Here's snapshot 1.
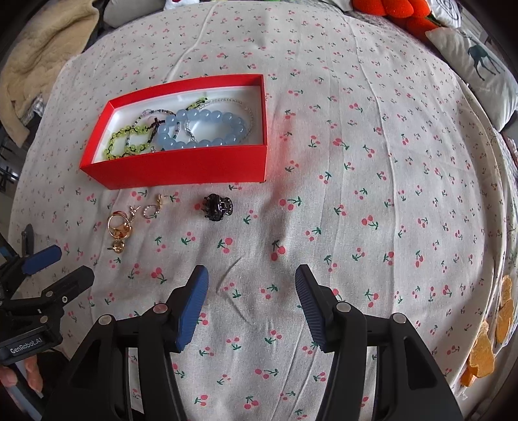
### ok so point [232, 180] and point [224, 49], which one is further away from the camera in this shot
Point [224, 49].

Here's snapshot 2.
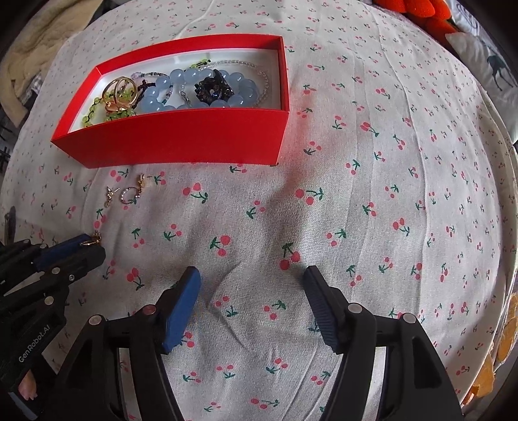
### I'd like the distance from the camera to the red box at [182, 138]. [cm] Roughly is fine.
11 centimeters.

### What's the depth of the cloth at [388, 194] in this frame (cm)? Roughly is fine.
13 centimeters.

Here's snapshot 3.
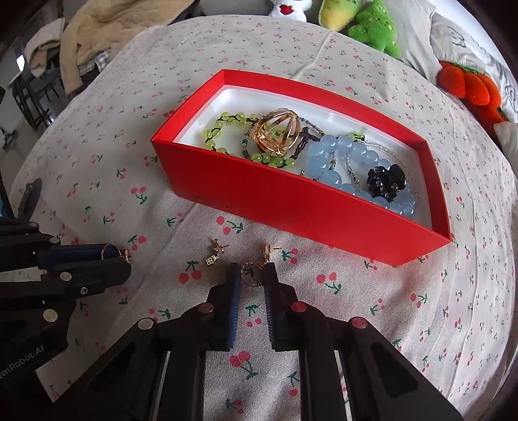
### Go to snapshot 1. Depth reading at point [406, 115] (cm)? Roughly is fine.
20 centimeters.

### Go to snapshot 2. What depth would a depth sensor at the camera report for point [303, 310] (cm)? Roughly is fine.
11 centimeters.

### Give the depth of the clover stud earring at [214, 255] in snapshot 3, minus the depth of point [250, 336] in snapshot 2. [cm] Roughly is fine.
2 centimeters.

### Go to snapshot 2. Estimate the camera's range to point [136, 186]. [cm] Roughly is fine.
14 centimeters.

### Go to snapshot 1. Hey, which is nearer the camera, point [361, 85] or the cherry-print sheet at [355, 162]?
The cherry-print sheet at [355, 162].

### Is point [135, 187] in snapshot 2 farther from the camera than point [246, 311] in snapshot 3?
Yes.

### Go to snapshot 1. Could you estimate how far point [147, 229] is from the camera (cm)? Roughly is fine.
18 centimeters.

